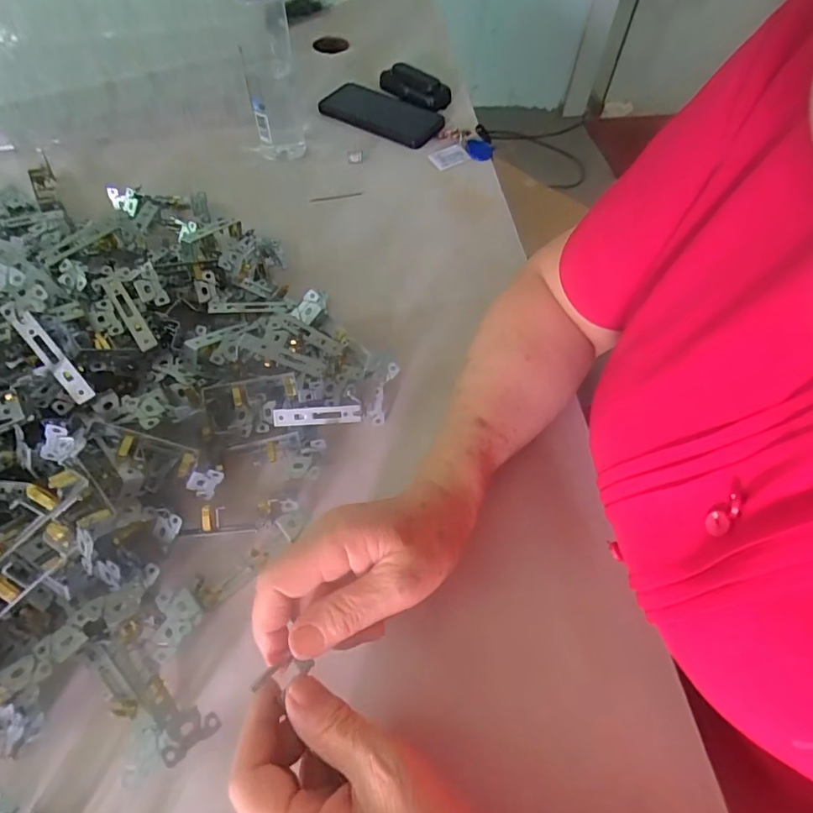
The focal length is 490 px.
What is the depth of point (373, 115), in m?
0.656
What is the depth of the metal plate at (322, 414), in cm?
38.3
